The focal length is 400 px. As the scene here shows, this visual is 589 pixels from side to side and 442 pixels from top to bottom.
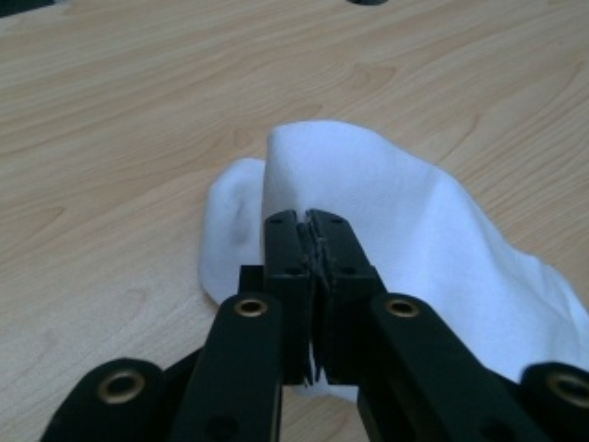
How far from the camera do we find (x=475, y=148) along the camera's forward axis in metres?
0.254

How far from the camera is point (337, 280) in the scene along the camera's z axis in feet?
0.251

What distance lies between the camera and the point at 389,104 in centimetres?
26.5

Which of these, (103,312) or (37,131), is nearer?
(103,312)

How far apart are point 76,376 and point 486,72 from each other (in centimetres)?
31.4

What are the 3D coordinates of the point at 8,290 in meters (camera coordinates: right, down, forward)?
(-0.132, 0.032, 0.174)

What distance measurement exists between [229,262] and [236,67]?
0.485 ft

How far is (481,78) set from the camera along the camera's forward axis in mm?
289

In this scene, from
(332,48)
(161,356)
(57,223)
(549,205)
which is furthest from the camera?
(332,48)

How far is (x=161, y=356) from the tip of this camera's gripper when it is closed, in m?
0.095

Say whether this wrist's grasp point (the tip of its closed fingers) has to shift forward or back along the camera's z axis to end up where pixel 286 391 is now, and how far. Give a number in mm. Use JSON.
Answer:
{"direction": "forward", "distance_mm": 55}

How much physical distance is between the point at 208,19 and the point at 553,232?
0.866ft

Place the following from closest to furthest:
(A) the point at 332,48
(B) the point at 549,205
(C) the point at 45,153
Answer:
1. (C) the point at 45,153
2. (B) the point at 549,205
3. (A) the point at 332,48

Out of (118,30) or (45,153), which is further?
(118,30)

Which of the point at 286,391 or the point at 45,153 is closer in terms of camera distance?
the point at 286,391

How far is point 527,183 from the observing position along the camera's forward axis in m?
0.244

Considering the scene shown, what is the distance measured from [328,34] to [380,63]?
0.046 metres

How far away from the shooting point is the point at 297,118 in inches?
9.83

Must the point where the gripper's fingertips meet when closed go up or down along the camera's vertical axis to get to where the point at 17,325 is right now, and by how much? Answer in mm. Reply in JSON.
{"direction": "down", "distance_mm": 39}

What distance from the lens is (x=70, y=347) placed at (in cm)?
16.6

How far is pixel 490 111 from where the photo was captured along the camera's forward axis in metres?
0.273

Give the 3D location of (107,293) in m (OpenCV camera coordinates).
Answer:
(-0.087, 0.034, 0.180)

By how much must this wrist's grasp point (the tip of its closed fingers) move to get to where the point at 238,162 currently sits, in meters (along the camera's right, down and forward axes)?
(-0.032, -0.040, 0.108)

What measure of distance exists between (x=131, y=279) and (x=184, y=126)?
3.92 inches

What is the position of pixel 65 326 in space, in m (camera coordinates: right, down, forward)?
(-0.102, 0.047, 0.170)

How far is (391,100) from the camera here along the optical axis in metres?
0.268

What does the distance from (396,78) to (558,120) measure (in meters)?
0.109
